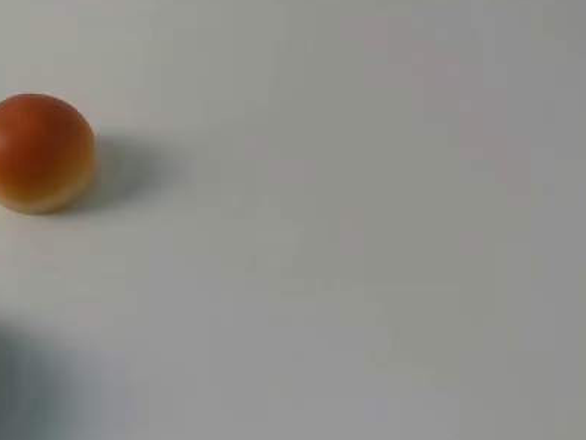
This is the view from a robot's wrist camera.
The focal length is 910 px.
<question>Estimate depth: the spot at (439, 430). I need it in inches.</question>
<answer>15.9 in</answer>
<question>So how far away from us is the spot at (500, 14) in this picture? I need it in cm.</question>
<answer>59.7 cm</answer>
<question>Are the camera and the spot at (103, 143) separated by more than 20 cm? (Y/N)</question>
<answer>Y</answer>
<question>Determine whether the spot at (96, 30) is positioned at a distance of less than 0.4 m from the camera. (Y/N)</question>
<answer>N</answer>
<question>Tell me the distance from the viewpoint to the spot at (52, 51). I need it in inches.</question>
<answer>22.9 in</answer>
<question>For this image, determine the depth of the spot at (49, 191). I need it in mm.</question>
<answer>476 mm</answer>
